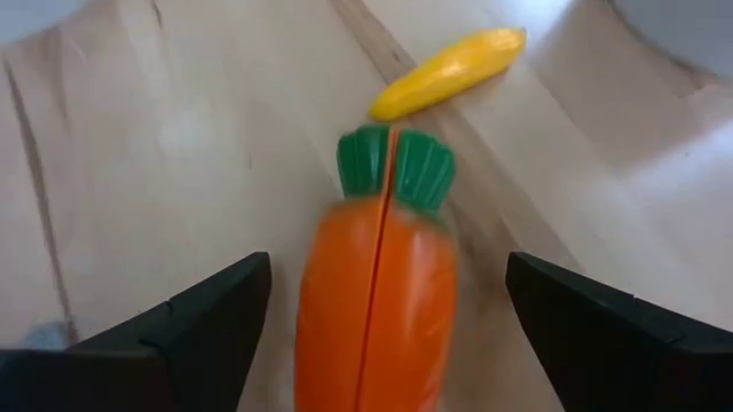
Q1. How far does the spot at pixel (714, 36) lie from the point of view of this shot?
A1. About 13.4 centimetres

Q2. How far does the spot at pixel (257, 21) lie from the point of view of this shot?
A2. About 14.7 centimetres

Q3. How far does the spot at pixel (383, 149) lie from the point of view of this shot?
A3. About 9.1 centimetres

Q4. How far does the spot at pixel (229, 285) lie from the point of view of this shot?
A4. About 8.2 centimetres

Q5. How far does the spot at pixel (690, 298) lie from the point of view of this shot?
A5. About 11.5 centimetres

